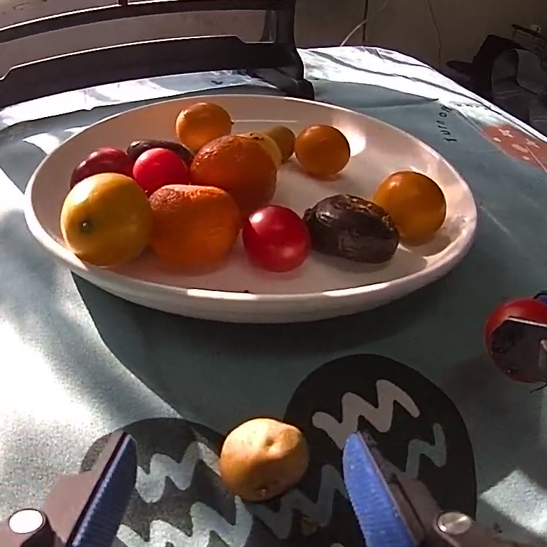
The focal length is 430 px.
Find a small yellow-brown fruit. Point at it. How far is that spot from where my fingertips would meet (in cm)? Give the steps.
Where the fingertips would meet: at (238, 439), depth ≈ 13.1 cm
Small yellow-brown fruit: at (264, 459), depth ≈ 12.6 cm
Forward = object depth - fingertip depth = 12.6 - 13.1 = -0.5 cm
Right of the fingertips ≈ 0.8 cm
Down from the fingertips ≈ 0.5 cm
Straight-line distance = √(forward² + right² + down²) = √((-0.5)² + 0.8² + 0.5²) = 1.1 cm
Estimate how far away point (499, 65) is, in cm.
83.2
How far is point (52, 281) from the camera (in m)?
0.204
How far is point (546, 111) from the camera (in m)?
0.775
